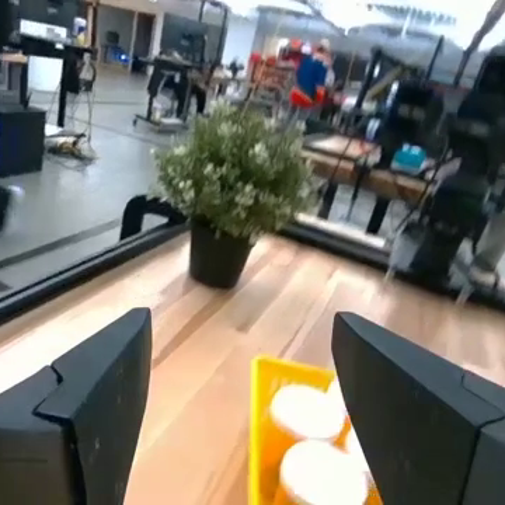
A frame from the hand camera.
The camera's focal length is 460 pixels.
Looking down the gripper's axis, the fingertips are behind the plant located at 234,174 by 385 mm.
